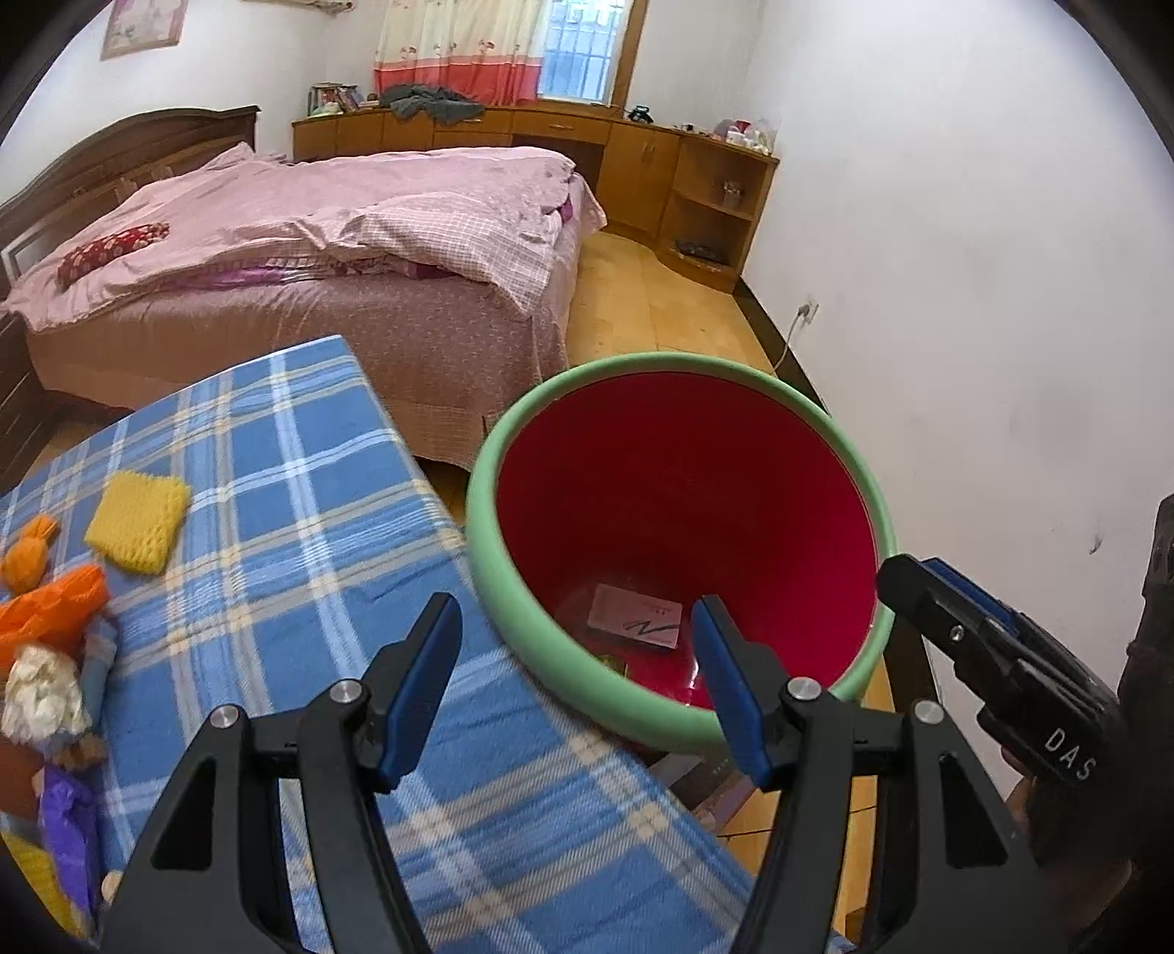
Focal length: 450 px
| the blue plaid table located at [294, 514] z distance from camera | 199mm |
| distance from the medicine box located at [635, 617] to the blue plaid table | 312mm |
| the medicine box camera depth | 412mm |
